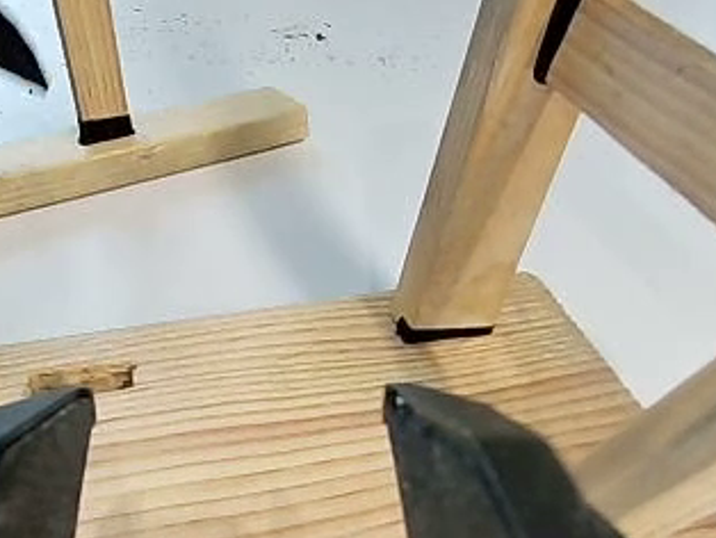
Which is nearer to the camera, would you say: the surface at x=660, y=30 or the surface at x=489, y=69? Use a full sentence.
Comparing the surface at x=660, y=30 with the surface at x=489, y=69, the nearer to the camera is the surface at x=660, y=30.

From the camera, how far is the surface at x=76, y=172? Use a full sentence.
From where the picture was taken, the surface at x=76, y=172 is about 0.321 meters away.

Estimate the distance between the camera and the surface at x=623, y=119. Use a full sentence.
The estimated depth of the surface at x=623, y=119 from the camera is 0.181 meters.

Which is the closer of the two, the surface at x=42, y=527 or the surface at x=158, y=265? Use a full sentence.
Checking the surface at x=42, y=527 against the surface at x=158, y=265, the one with less depth is the surface at x=42, y=527.

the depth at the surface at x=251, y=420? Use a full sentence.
From the lens, the surface at x=251, y=420 is about 0.211 meters away.

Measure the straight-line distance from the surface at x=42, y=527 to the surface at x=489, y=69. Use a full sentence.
Taking depth into account, the surface at x=42, y=527 and the surface at x=489, y=69 are 0.169 meters apart.

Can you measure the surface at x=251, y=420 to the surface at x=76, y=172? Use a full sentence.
The direct distance between the surface at x=251, y=420 and the surface at x=76, y=172 works out to 0.176 meters.

